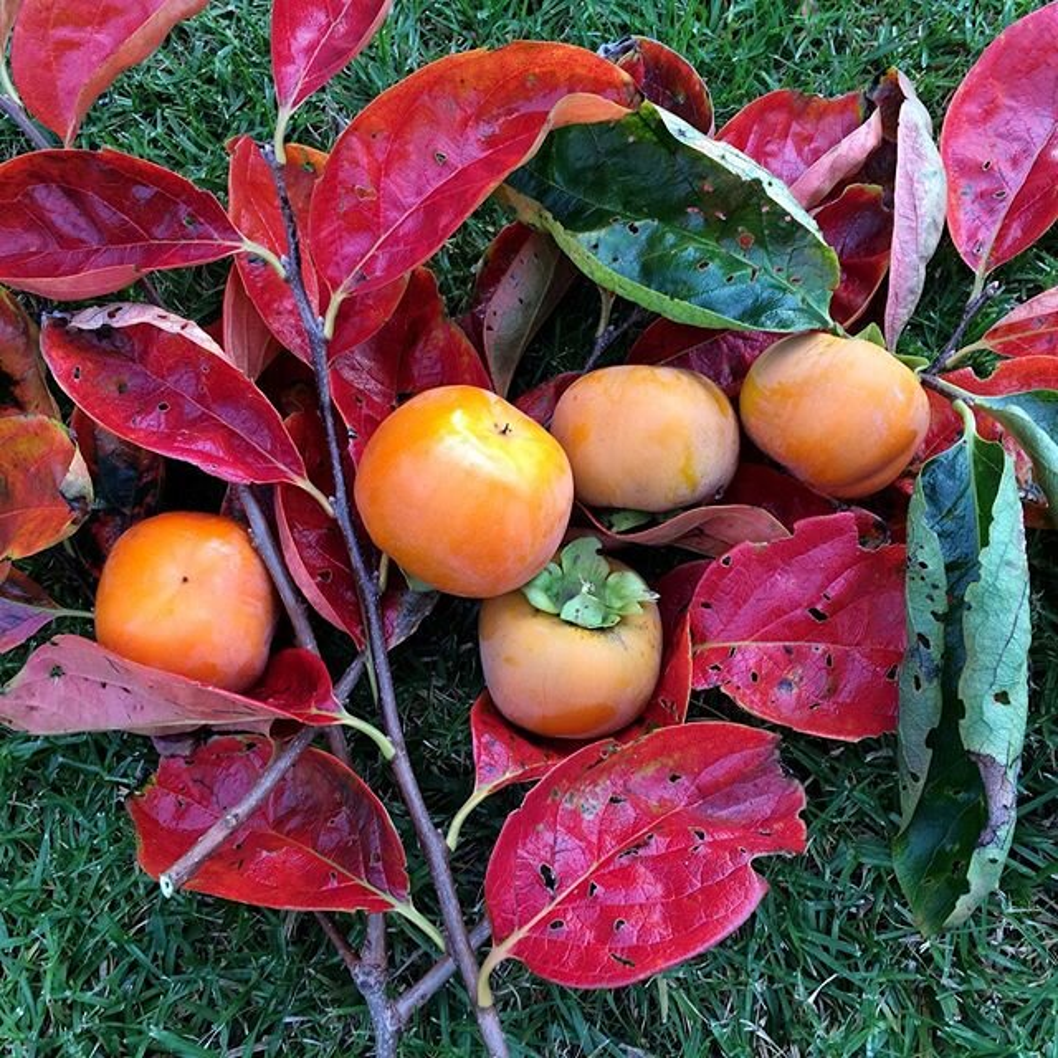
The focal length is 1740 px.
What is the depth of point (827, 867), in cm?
63.3
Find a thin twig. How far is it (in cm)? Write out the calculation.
Position in the image: (961, 329)
Endpoints: (929, 374), (994, 283)
Size in the image = √((994 − 929)² + (374 − 283)²) = 112 px
Real size ≈ 4.1 cm
Depth = focal length × real size ÷ size in the image = 1740 × 4.1 ÷ 112 = 63.7 cm
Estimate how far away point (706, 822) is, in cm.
58.0
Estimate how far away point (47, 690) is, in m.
0.548
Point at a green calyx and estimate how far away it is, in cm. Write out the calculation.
Position in the image: (587, 587)
Endpoints: (531, 581), (657, 597)
Size in the image = √((657 − 531)² + (597 − 581)²) = 127 px
Real size ≈ 4.3 cm
Depth = focal length × real size ÷ size in the image = 1740 × 4.3 ÷ 127 = 58.9 cm
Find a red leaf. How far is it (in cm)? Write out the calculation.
Position in the image: (445, 151)
Endpoints: (313, 250), (587, 52)
Size in the image = √((587 − 313)² + (250 − 52)²) = 338 px
Real size ≈ 10.9 cm
Depth = focal length × real size ÷ size in the image = 1740 × 10.9 ÷ 338 = 56.1 cm
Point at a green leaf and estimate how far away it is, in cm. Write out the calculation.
Position in the image: (962, 681)
Endpoints: (948, 924), (967, 414)
Size in the image = √((967 − 948)² + (924 − 414)²) = 510 px
Real size ≈ 17.0 cm
Depth = focal length × real size ÷ size in the image = 1740 × 17.0 ÷ 510 = 58.0 cm
